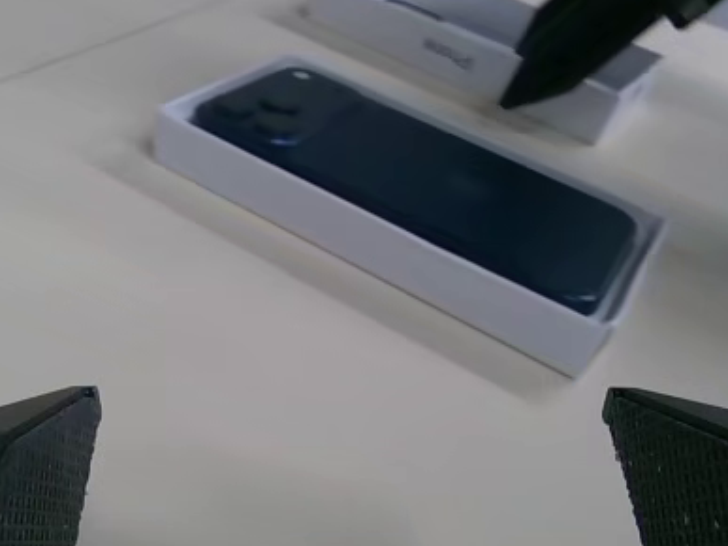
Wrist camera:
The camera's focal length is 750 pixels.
Would you say point (664,433) sits under 6.3 cm away from the camera?
no

I'd like the distance from the camera to point (394,89). Answer in cm.
~40.4 cm

How far into the scene is point (46,503), counting from the camera (cm)?
~7.7 cm

what is distance of point (300,264) to the camera
Answer in cm.
~25.2 cm

In this image, which is closer: point (572,245) or point (501,83)?
point (572,245)

Say the depth of point (230,147). Answer in cm.
~25.4 cm

Distance between point (394,89) and point (300,264) please
Answer in cm.
~18.2 cm

What's the as-the-crow-flies distance from point (501,83) to point (664,433) (cm)?
~33.6 cm

